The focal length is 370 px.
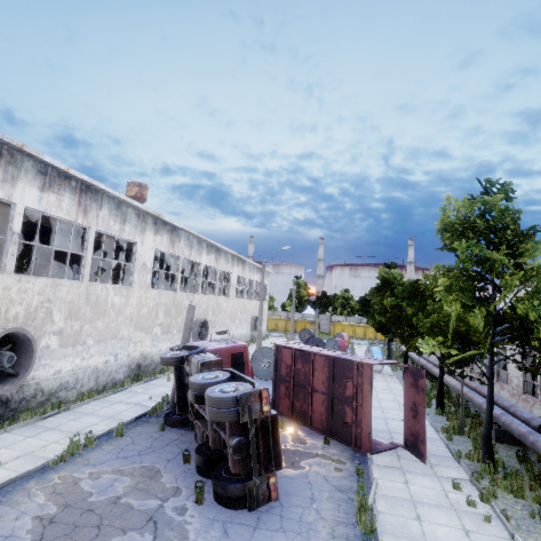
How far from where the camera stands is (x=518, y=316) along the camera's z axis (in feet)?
41.0

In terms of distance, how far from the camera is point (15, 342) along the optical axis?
43.8ft

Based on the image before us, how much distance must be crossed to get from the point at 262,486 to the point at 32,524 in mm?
5132

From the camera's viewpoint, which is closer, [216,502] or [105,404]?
[216,502]

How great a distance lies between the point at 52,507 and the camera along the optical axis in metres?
8.49

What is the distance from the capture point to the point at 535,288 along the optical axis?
12.9 m

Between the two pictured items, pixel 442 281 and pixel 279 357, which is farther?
pixel 279 357

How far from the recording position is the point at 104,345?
18.4 metres

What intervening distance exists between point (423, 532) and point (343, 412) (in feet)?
17.5

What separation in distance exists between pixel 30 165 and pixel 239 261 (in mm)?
28453

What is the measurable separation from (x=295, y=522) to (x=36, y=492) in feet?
20.9

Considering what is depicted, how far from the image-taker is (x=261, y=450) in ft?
31.1

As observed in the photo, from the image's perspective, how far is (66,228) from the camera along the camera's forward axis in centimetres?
1899

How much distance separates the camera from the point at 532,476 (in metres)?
12.8

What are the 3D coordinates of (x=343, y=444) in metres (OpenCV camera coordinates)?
(2.67, 6.48, 14.45)

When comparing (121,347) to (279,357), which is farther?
(121,347)

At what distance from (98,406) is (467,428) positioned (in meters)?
16.8

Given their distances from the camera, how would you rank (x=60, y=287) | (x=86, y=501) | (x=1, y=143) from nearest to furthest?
(x=86, y=501) < (x=1, y=143) < (x=60, y=287)

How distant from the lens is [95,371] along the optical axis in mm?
17802

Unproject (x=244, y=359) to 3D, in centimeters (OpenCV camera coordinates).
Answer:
(-119, 375, 1578)

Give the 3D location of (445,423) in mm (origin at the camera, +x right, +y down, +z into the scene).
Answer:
(7510, 6596, 16998)

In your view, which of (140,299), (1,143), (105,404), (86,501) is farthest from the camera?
(140,299)

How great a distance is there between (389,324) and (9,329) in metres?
17.5
